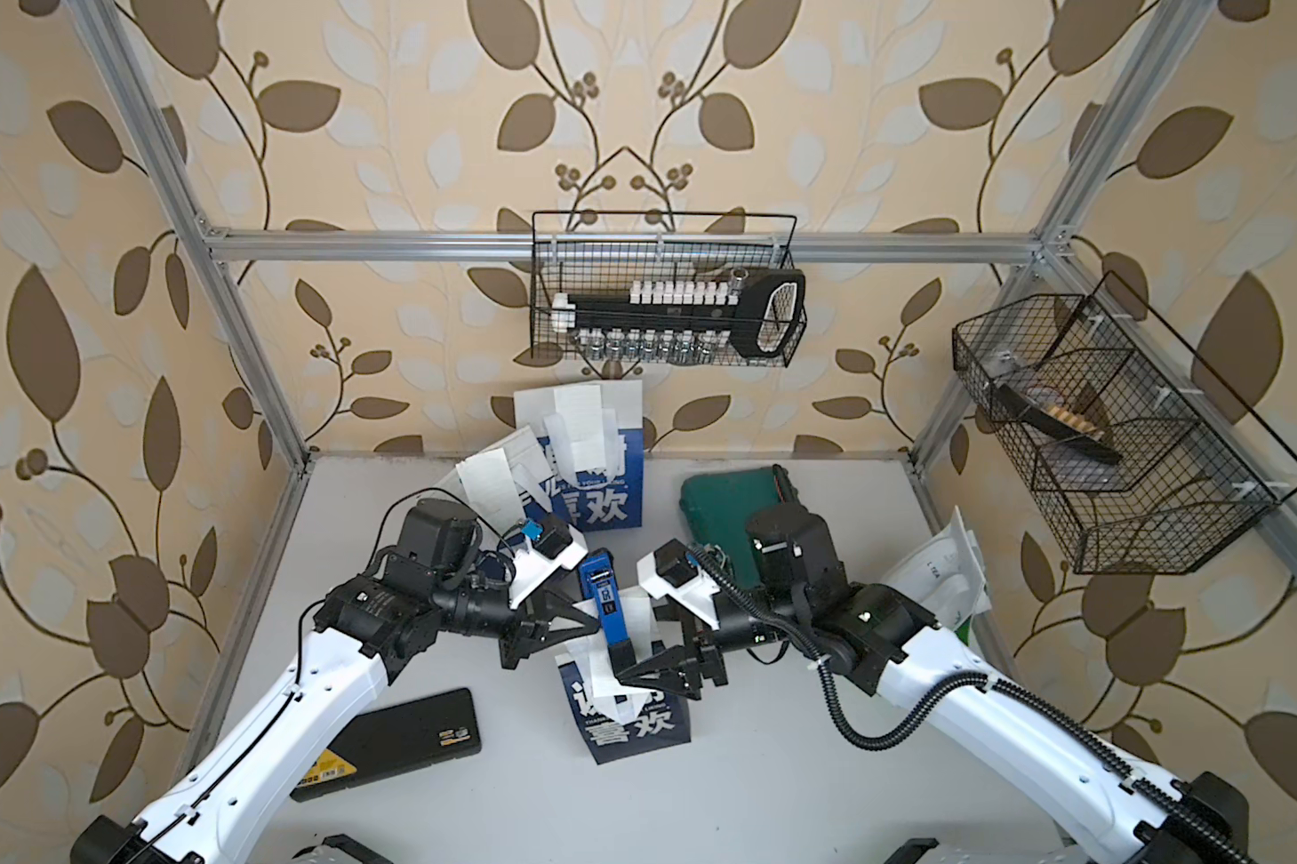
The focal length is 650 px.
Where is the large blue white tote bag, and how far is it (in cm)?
(595, 501), 106.4 cm
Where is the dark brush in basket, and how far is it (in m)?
(1068, 424), 0.765 m
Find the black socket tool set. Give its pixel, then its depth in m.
(763, 313), 0.855 m
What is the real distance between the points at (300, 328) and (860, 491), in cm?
100.6
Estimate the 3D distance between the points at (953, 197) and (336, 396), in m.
1.005
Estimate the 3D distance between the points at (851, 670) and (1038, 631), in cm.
63.8
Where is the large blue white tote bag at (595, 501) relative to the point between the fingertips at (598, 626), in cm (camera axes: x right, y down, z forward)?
1.1, -14.1, 38.4
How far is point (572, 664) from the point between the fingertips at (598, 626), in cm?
7.6
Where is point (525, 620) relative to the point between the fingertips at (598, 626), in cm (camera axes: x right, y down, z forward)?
-7.1, -1.8, -7.8
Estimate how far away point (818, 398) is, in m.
1.164
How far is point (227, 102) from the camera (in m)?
0.813
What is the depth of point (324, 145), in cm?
84.4
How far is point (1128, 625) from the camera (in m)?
0.816
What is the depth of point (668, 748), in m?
0.806
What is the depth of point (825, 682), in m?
0.532
